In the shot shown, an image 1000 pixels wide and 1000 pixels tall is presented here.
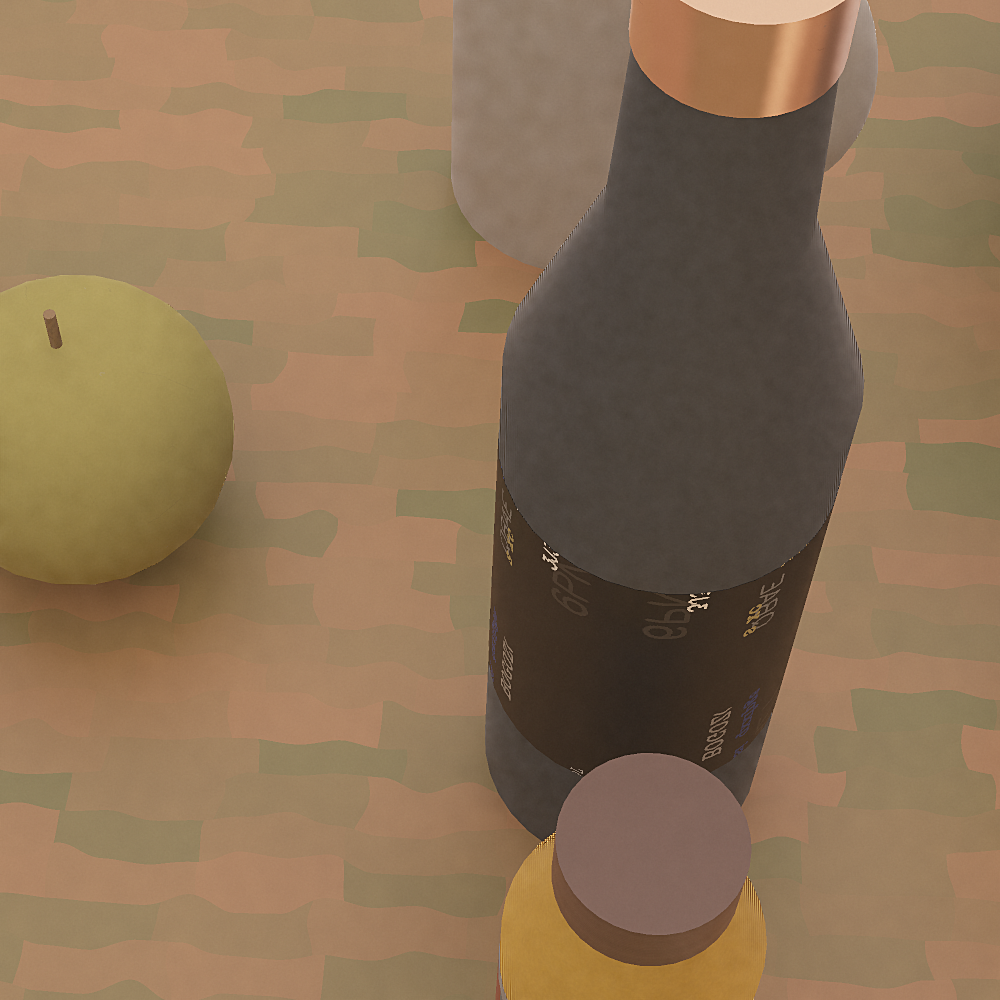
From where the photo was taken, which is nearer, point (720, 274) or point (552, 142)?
point (720, 274)

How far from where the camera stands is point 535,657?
397mm

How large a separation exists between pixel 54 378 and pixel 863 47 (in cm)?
19.2

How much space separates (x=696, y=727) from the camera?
40.2 cm

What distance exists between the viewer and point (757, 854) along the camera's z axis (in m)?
0.458

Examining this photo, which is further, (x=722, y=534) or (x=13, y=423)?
(x=13, y=423)

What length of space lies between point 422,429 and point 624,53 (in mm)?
102

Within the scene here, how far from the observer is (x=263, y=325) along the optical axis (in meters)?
0.530

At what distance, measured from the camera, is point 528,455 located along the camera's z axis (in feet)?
1.147

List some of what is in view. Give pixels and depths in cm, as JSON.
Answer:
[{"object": "bottle", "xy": [674, 414], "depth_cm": 32.7}]

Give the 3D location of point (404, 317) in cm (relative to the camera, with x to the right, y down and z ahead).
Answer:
(-2.4, -4.5, 53.3)

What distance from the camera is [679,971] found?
0.335 metres

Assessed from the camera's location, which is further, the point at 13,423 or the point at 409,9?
the point at 409,9

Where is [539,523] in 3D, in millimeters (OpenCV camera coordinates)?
(7, 4, 361)

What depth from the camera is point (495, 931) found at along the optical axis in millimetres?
447

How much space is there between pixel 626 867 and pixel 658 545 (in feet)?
0.174

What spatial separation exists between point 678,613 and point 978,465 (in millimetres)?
174

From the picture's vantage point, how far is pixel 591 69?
1.577 ft
